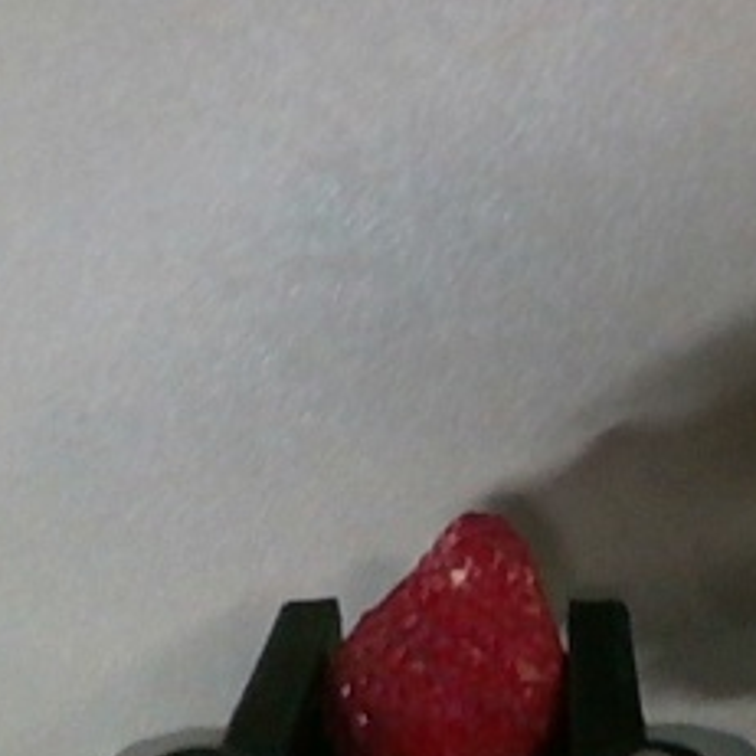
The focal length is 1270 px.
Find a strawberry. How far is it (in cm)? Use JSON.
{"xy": [446, 679], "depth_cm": 13.4}
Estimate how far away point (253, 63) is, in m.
0.161
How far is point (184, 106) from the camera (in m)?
0.167
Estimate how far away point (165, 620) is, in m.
0.192
